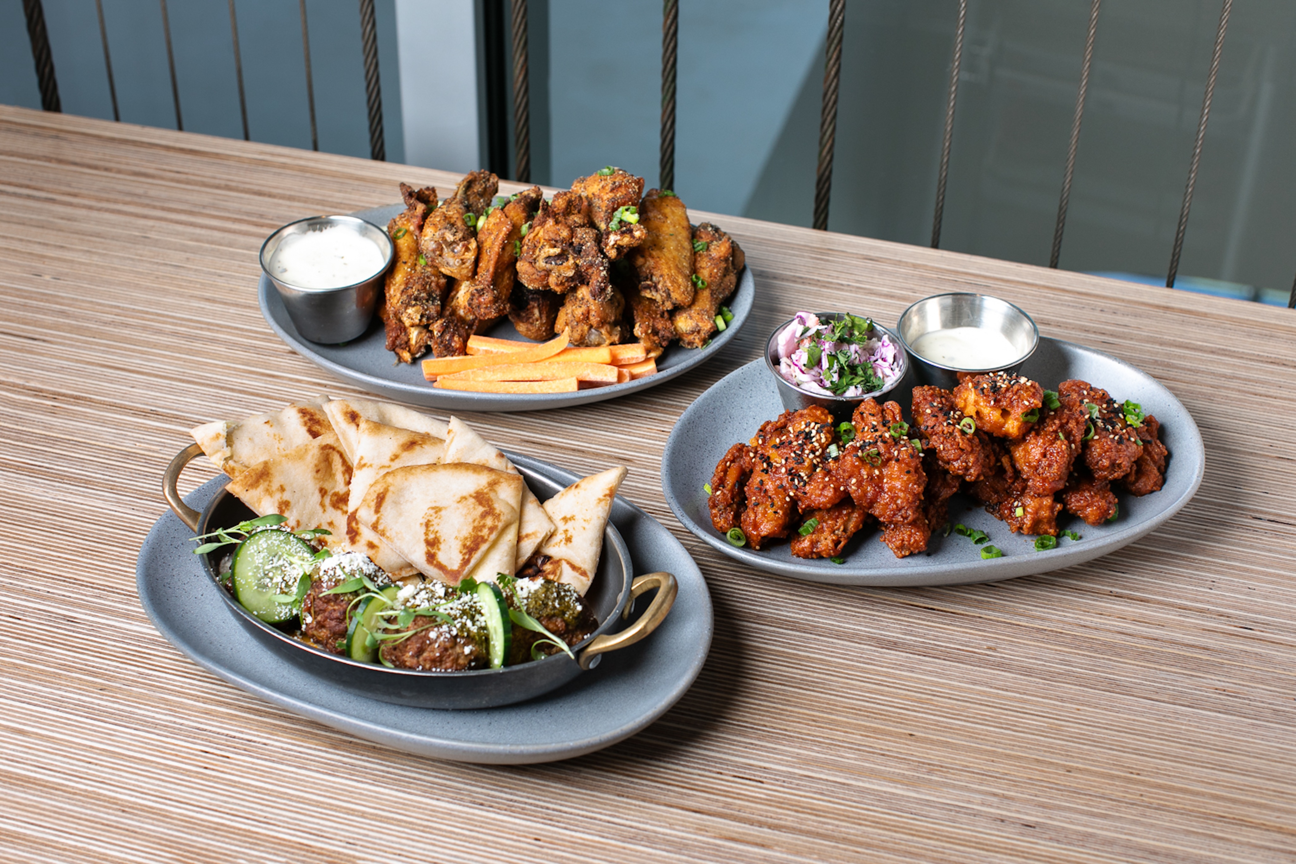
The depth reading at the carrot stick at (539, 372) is 88.1 cm.
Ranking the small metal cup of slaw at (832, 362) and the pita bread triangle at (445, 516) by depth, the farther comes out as the small metal cup of slaw.
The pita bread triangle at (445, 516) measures 7.3 cm across.
